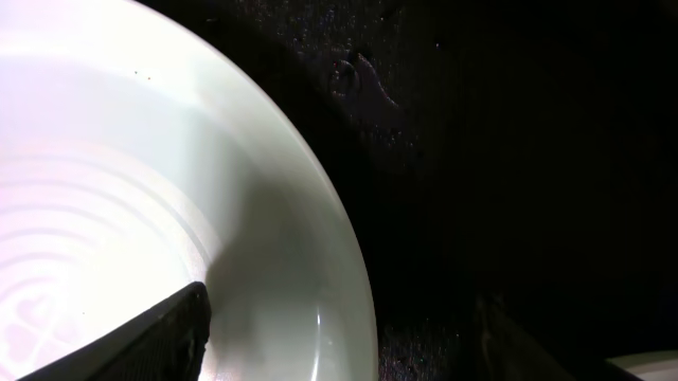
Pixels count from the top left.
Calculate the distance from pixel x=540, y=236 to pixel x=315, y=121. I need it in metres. 0.076 m
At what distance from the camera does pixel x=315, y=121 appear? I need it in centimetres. 10.0 cm
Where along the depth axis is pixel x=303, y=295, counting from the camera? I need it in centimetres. 9.8 cm
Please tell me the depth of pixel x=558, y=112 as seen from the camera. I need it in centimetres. 10.1 cm
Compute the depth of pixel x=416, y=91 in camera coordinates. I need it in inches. 3.9 in
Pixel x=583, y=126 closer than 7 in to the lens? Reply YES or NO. YES
